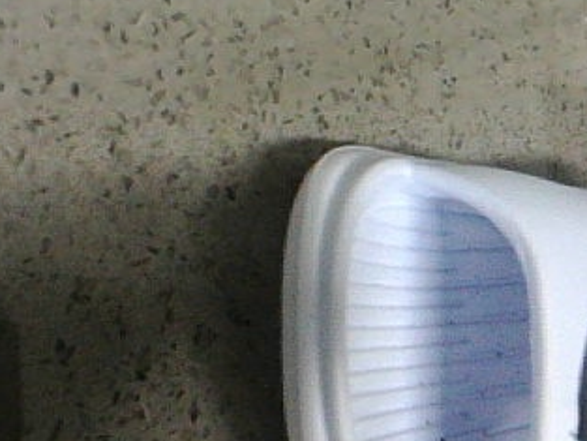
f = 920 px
The surface at (421, 68) lies at roughly 23.4 centimetres from the camera.
The surface at (160, 64) lies at roughly 17.9 centimetres from the camera.
The surface at (332, 404) lies at roughly 16.3 centimetres from the camera.
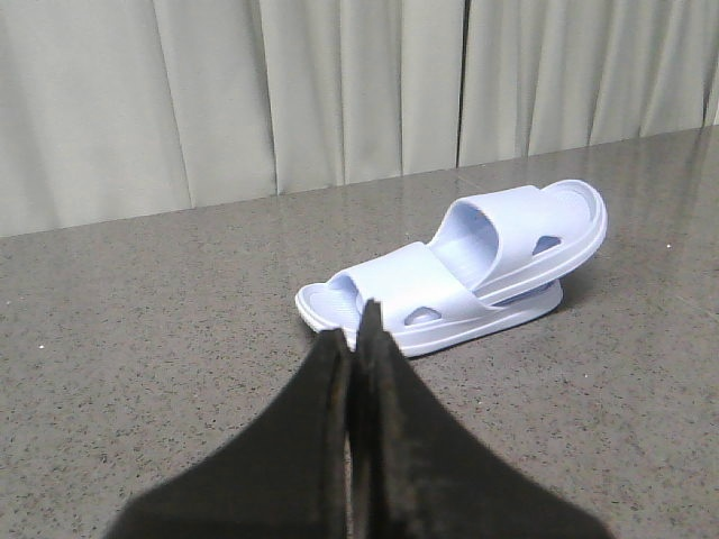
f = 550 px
The surface at (453, 53) lies at roughly 78.2 centimetres from the camera.
The surface at (85, 398) lies at roughly 40.5 centimetres from the camera.
The surface at (658, 317) lies at roughly 46.8 centimetres from the camera.
